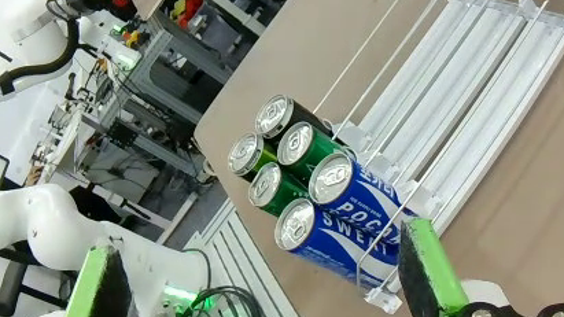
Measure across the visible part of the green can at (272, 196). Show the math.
Real span ≈ 4.4 cm
Edge pixels: (262, 209), (289, 176)
Apparent span = √((289 - 262)² + (209 - 176)²) = 43 px
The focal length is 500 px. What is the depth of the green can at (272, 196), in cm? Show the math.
Distance from the camera = focal length × real span / apparent span = 500 × 4.4 / 43 = 51.2 cm
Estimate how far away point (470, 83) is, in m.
0.569
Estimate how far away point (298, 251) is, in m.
0.443
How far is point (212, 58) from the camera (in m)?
2.779
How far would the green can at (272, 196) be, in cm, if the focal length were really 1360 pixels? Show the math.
Distance from the camera = focal length × real span / apparent span = 1360 × 4.4 / 43 = 139.2 cm
